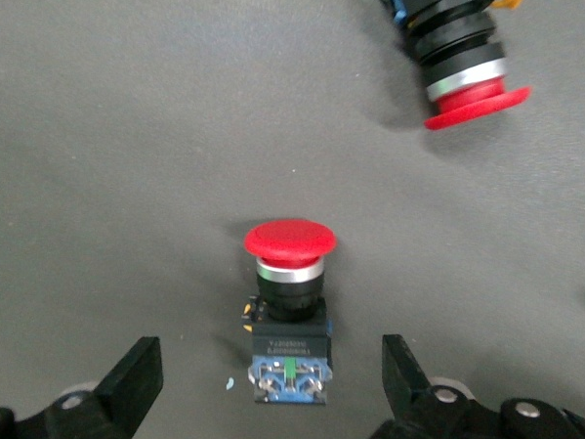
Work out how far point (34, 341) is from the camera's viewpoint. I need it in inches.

around 8.0 in

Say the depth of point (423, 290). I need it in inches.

around 7.2 in

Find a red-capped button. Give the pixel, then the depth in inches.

(286, 306), 6.3 in

